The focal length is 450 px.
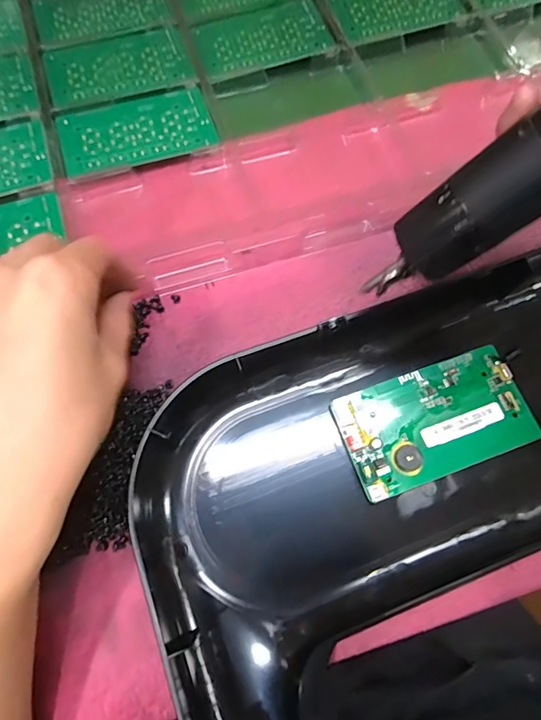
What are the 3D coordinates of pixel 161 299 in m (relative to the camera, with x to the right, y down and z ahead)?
(-0.069, -0.039, 0.288)

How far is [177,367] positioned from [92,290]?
0.331ft

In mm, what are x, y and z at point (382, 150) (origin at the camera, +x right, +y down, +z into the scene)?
(81, -151, 325)

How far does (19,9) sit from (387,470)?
449 mm

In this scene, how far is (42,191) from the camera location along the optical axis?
298mm

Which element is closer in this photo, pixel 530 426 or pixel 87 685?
pixel 87 685

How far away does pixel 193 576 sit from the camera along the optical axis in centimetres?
22.8

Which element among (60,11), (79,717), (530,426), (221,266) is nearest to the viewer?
(79,717)

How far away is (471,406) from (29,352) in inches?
8.96

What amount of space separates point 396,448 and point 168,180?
231 millimetres

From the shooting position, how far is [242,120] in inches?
13.05

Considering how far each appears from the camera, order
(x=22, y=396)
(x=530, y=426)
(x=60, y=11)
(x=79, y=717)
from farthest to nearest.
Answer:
(x=60, y=11) → (x=530, y=426) → (x=79, y=717) → (x=22, y=396)

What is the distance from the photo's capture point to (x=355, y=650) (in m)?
0.226

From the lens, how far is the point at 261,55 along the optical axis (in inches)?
13.95

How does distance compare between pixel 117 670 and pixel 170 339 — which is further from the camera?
pixel 170 339

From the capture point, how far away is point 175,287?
29.0cm

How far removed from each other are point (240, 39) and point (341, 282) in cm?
23.0

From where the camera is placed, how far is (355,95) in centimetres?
34.5

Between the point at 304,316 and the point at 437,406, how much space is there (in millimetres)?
96

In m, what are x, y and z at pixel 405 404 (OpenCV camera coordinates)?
(0.078, 0.026, 0.260)

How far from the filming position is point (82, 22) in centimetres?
36.1

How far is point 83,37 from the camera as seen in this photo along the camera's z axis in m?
0.355
